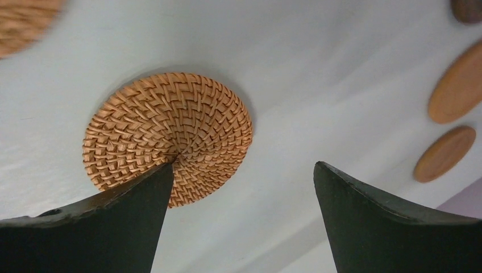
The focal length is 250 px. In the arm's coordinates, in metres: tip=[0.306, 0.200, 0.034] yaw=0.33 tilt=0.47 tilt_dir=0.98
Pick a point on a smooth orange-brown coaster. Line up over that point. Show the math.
Smooth orange-brown coaster: pixel (442, 156)
Spot straight below the gripper: (231, 148)
Gap right in the picture ≈ 0.282 m
Gap up in the picture ≈ -0.093 m
Picture right, in the arm's axes = (cos(yaw), sin(yaw)) = (cos(0.33), sin(0.33)) = (0.946, 0.324)
Picture up, in the arm's axes = (-sin(yaw), cos(yaw)) = (-0.324, 0.946)
Move = gap right × picture right + gap up × picture up = 0.282 × (0.946, 0.324) + (-0.093) × (-0.324, 0.946) = (0.297, 0.003) m
Target = tip + move = (0.306, 0.200) + (0.297, 0.003) = (0.603, 0.203) m
Length of the move = √(0.297² + 0.003²) = 0.297 m
Already lined up (within 0.02 m)? 0.297 ≥ 0.02, so no
